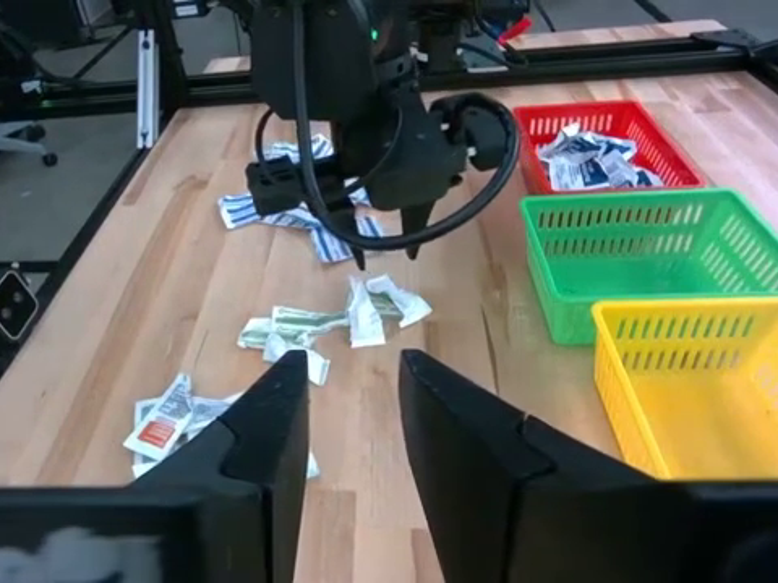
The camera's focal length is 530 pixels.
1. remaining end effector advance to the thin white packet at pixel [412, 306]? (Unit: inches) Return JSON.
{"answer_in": 10.9}
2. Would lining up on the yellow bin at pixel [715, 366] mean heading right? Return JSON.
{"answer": true}
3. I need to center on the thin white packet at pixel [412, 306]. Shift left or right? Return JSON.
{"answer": "right"}
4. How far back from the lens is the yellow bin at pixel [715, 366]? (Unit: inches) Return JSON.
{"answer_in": 12.8}
